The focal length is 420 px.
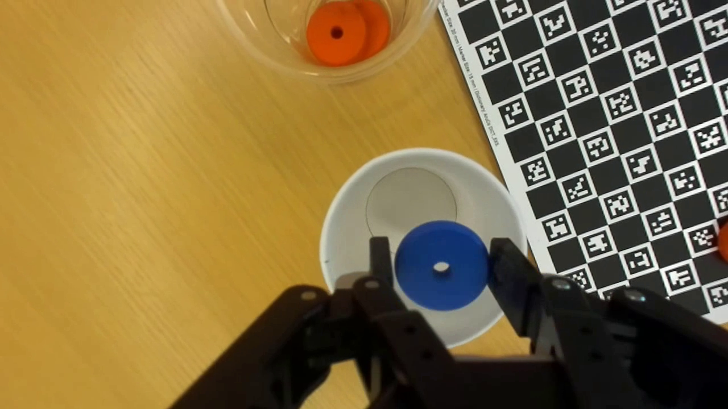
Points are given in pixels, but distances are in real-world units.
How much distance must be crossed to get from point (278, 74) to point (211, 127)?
2.29 inches

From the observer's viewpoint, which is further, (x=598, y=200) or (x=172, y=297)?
(x=172, y=297)

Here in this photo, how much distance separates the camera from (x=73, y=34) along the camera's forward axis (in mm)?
277

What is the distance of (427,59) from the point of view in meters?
0.267

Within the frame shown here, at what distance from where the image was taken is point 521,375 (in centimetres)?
9.1

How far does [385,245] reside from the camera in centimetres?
15.4

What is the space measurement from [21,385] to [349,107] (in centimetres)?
33.2

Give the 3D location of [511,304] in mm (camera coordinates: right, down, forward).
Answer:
(50, 34, 144)

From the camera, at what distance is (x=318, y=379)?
0.389 feet

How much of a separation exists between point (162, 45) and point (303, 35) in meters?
0.095

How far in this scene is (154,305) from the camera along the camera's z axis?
1.004 ft

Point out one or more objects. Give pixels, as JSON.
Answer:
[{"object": "blue ring", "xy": [442, 243]}]

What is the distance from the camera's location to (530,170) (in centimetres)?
26.8

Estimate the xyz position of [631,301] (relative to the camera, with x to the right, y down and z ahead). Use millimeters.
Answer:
(73, 26, 115)

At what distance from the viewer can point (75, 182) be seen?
11.57 inches

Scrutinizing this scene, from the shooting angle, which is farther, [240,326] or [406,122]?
[240,326]

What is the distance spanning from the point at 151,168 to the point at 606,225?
0.306m

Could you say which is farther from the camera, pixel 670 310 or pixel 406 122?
pixel 406 122
